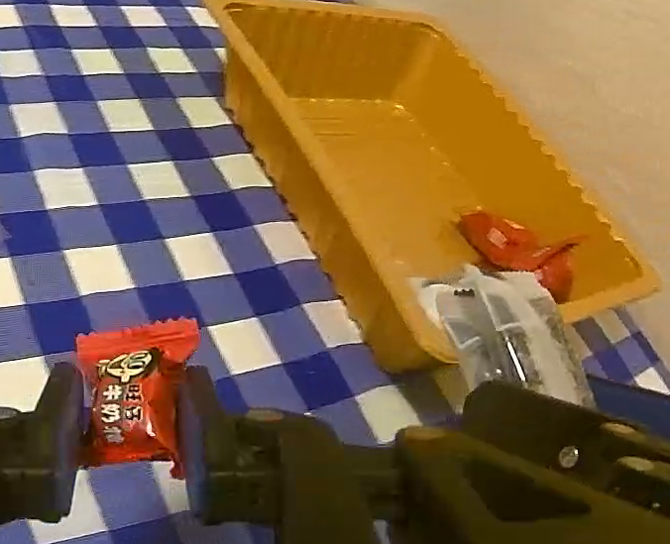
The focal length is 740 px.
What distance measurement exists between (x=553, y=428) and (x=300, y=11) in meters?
0.369

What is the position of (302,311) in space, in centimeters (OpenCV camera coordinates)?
(-1.6, 2.0, 38.4)

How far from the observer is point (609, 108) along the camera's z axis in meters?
0.511

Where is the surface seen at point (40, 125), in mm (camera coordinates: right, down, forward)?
(-165, -83, 389)

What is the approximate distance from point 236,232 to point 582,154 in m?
0.286

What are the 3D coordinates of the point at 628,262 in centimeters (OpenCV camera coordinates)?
(19.0, -0.2, 44.7)

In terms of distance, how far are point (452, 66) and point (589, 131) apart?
11.5cm

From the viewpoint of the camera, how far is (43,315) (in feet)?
1.024

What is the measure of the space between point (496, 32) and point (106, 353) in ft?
1.655

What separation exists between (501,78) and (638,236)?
0.169m

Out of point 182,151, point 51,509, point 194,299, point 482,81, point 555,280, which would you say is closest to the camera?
point 51,509

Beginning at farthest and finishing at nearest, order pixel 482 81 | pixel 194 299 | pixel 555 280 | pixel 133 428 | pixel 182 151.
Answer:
1. pixel 482 81
2. pixel 182 151
3. pixel 555 280
4. pixel 194 299
5. pixel 133 428

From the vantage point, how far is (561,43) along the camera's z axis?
0.528 m

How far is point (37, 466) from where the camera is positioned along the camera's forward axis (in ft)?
0.299

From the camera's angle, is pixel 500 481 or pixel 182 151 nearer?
pixel 500 481

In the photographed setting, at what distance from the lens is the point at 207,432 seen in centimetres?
10.7

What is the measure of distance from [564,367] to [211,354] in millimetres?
183

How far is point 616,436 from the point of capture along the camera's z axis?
0.154m

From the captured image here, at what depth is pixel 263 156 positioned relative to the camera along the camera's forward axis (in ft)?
1.437

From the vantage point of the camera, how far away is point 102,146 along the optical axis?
40.1 cm

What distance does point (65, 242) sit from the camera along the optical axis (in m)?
0.345

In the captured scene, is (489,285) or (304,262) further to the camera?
(304,262)

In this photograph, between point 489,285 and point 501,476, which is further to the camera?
point 489,285
